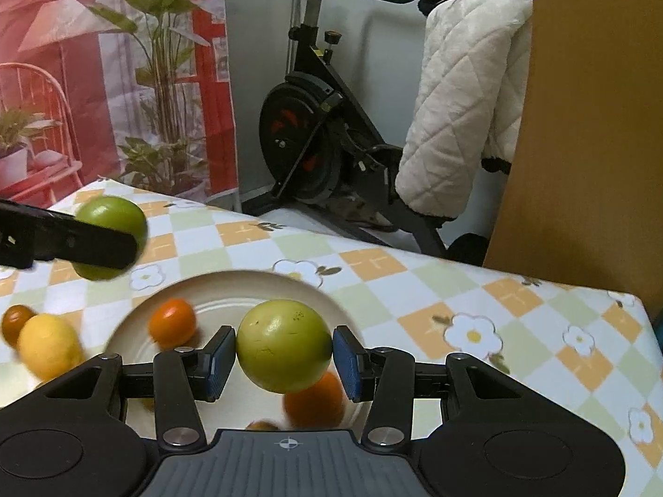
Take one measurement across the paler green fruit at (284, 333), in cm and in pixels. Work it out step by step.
Physical span ≈ 4.0 cm
Edges: (284, 299), (284, 393)
Span in pixels = 393 - 299 = 94 px
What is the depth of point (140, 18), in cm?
73.2
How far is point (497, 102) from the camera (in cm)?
50.1
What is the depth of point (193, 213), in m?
0.46
